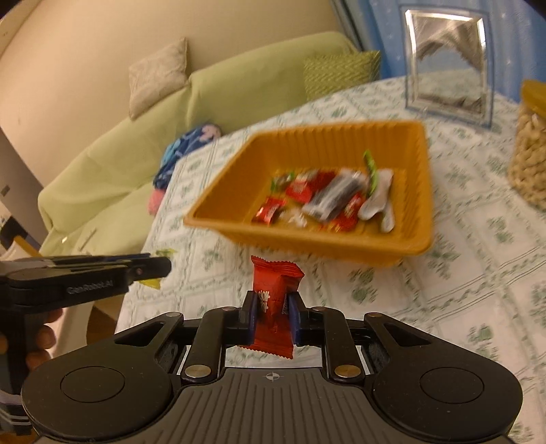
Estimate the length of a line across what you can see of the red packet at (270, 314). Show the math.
True size: about 5.2 cm
Edges: (265, 352), (278, 261)
Apparent size = sqrt((278 - 265)^2 + (352 - 261)^2) = 92 px
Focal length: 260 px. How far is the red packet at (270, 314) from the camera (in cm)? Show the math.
Depth = focal length * true size / apparent size = 260 * 5.2 / 92 = 14.7 cm
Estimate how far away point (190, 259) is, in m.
0.353
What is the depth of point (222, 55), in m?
1.280
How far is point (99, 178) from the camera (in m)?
1.519
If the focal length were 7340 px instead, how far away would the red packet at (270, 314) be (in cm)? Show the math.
Depth = focal length * true size / apparent size = 7340 * 5.2 / 92 = 414.9 cm
